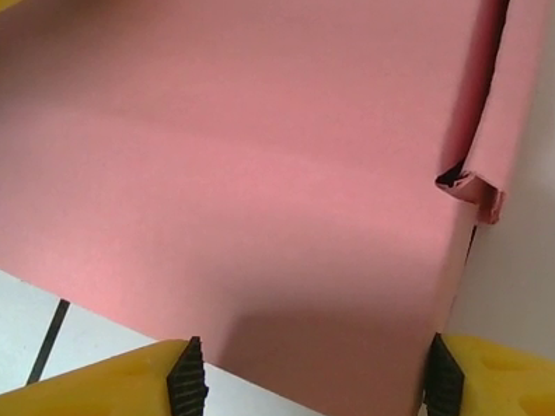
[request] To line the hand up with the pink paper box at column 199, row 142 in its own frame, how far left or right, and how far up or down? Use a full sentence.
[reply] The sideways and vertical offset from the gripper's axis to the pink paper box at column 199, row 142 is 0.9 in to the left and 1.1 in up.
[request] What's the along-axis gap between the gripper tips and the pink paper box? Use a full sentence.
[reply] The approach-axis offset between the TCP and the pink paper box is 1.3 in.
